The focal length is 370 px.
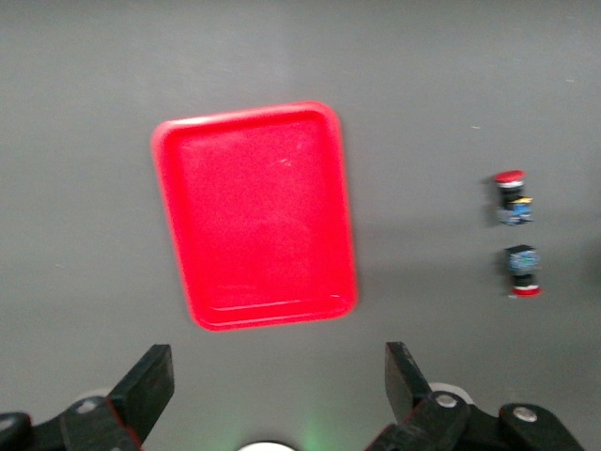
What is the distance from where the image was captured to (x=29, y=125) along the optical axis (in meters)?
0.541

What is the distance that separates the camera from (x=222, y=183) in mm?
560

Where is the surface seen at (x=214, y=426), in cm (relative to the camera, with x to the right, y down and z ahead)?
(-16.6, 36.8, 67.6)

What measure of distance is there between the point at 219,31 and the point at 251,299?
1.339 feet

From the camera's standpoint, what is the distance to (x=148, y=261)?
59.4cm

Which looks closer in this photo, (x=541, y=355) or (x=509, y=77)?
(x=509, y=77)

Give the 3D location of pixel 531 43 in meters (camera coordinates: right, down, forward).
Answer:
(0.320, -0.260, 0.505)

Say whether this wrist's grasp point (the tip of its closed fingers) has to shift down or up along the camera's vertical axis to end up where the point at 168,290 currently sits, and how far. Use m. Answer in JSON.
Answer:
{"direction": "down", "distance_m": 0.040}

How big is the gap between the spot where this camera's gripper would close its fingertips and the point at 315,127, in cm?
42.8

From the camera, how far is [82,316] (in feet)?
2.039

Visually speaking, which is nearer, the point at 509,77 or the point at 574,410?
the point at 509,77

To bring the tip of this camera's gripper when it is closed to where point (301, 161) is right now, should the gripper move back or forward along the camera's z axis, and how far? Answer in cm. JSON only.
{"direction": "forward", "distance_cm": 38.4}

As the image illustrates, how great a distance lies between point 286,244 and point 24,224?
42.3 centimetres

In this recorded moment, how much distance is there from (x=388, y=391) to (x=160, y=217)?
50.8 cm

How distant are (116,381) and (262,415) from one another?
0.891ft

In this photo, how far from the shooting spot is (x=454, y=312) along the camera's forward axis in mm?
611

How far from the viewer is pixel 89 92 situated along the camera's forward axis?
0.528m

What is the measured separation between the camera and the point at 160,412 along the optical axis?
136 mm

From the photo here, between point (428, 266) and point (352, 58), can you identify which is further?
point (428, 266)

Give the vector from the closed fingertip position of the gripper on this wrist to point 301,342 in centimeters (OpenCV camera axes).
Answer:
(0.8, 13.3, 46.4)

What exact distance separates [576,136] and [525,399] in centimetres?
46.1

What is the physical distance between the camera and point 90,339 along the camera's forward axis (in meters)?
0.633

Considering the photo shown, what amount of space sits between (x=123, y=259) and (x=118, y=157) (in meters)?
0.166

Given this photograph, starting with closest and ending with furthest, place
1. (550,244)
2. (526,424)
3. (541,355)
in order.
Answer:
1. (526,424)
2. (550,244)
3. (541,355)

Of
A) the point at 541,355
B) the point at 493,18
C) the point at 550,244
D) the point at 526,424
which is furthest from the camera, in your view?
the point at 541,355

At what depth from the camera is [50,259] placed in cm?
59.5

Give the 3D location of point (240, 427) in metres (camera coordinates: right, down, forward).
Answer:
(-0.117, 0.371, 0.676)
